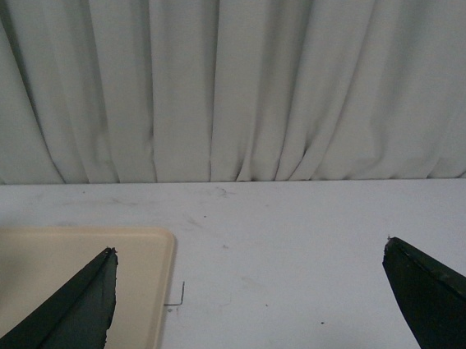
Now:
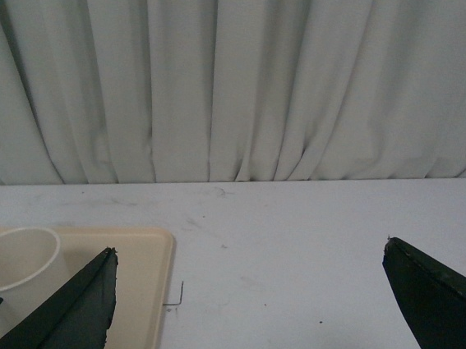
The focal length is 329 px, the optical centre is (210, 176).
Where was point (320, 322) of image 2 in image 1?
[322, 323]
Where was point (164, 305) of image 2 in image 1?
[165, 305]
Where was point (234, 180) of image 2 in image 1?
[235, 180]
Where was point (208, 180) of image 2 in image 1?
[209, 180]
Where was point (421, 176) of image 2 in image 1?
[422, 177]
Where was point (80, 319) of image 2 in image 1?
on the gripper
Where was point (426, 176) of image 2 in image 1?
[427, 176]
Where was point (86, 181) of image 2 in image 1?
[87, 181]
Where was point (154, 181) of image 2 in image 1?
[156, 180]
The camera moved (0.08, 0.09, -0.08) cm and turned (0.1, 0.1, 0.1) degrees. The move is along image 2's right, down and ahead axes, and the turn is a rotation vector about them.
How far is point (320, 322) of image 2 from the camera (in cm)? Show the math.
Match in image 1: (322, 323)
Lens distortion: small
Corrected for the turn = (322, 323) rotated by (-0.1, -0.1, -0.1) degrees = (322, 323)
Shift in x = 322 - 320 = 2 px, too small to triangulate
Depth by eye ≈ 37.5 cm
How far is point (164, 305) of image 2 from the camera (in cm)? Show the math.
Match in image 1: (165, 305)
Lens distortion: small
Corrected for the turn = (165, 305) rotated by (-0.1, -0.1, -0.1) degrees = (165, 306)
Shift in x = 165 - 164 = 1 px, too small to triangulate
Depth by eye ≈ 39.0 cm
